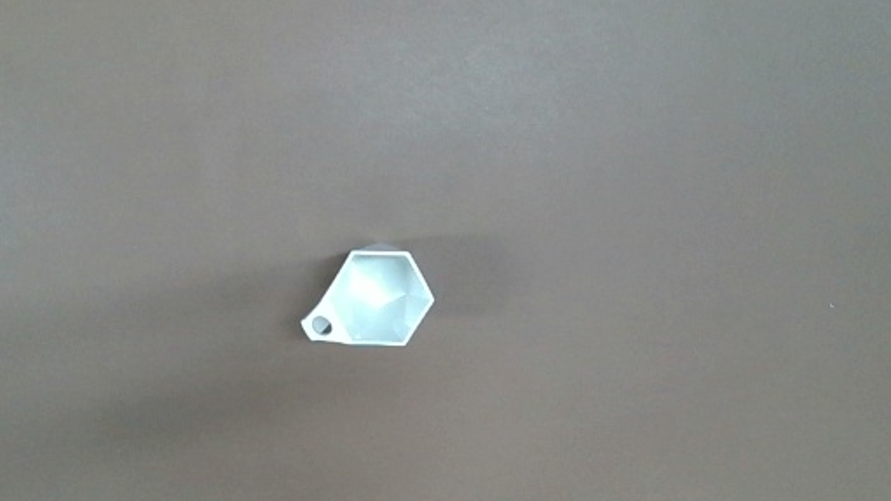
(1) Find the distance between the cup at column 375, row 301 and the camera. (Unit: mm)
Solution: About 584 millimeters.
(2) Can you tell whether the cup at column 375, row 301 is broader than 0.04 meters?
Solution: Yes.
